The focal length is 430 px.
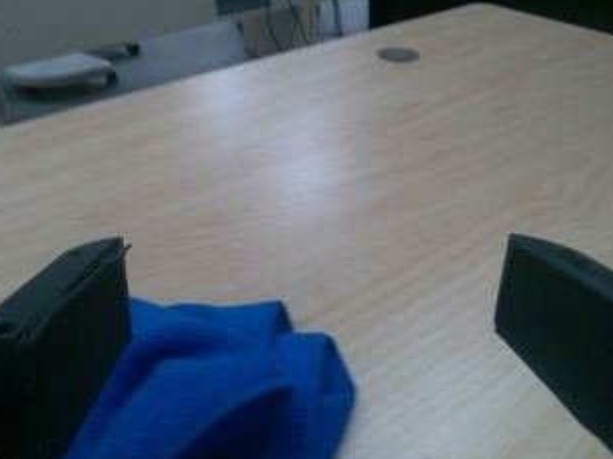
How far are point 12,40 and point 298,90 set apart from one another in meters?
1.18

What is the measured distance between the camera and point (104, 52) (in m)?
2.06

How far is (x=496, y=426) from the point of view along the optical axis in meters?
0.20

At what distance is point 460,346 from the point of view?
0.23 m

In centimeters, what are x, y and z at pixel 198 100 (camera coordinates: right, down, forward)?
(-10.9, -13.0, 42.9)

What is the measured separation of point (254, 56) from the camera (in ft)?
6.72

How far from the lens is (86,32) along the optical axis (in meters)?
1.27

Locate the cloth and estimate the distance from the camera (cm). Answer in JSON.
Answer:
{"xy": [224, 402], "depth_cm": 17.2}

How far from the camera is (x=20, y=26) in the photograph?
3.822 ft

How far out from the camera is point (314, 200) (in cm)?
31.1

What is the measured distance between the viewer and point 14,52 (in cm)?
119.2

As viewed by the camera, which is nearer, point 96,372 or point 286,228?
point 96,372

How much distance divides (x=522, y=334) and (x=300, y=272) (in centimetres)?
17.5

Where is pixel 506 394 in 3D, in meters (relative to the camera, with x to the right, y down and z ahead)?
(0.091, 0.076, 0.207)

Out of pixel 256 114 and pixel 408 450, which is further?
pixel 256 114

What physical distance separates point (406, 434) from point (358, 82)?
36.3 cm

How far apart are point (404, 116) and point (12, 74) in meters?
1.87

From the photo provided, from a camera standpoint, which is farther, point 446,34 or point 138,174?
point 446,34
